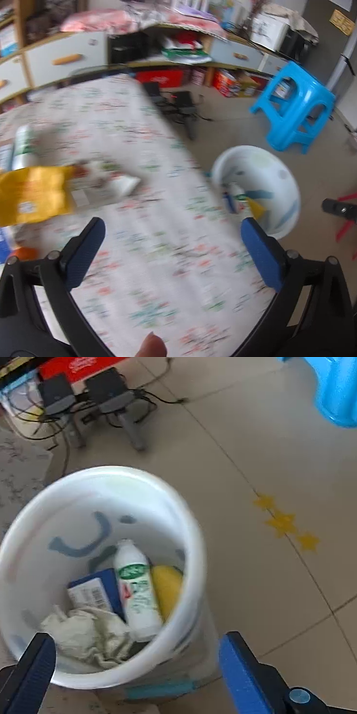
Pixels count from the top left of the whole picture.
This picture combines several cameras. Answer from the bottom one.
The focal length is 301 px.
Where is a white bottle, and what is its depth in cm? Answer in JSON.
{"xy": [137, 593], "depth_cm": 31.2}
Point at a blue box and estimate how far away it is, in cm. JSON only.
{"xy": [95, 591], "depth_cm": 33.7}
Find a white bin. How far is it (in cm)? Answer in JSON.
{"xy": [20, 559], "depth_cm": 27.7}
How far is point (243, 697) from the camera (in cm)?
8.1
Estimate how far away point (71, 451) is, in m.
0.718
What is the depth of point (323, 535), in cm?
48.1
